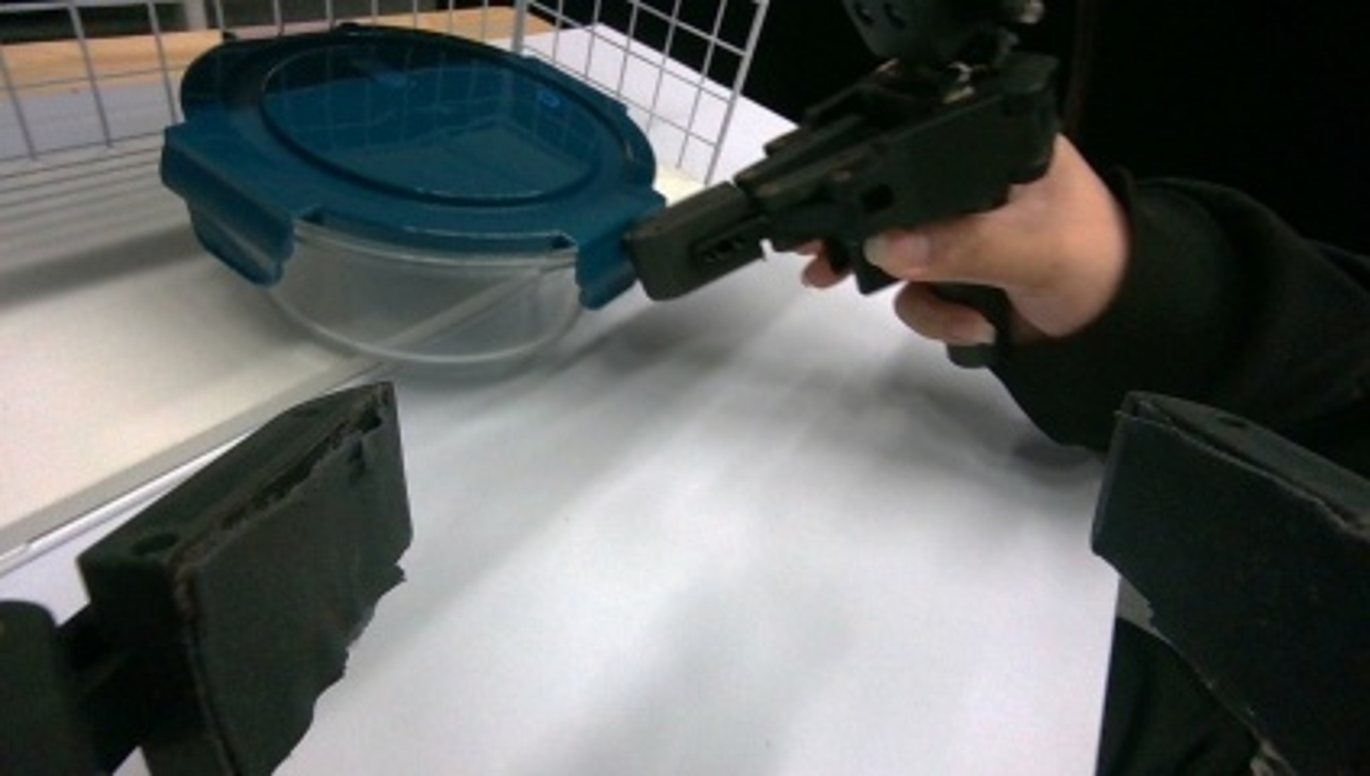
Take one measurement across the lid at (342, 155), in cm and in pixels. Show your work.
True size ≈ 14.5 cm
Opposite edges: (167, 144), (650, 177)
Size in pixels = √((650 - 167)² + (177 - 144)²) = 484 px
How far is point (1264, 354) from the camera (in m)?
0.238
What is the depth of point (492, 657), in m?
0.193
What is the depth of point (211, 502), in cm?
6.2
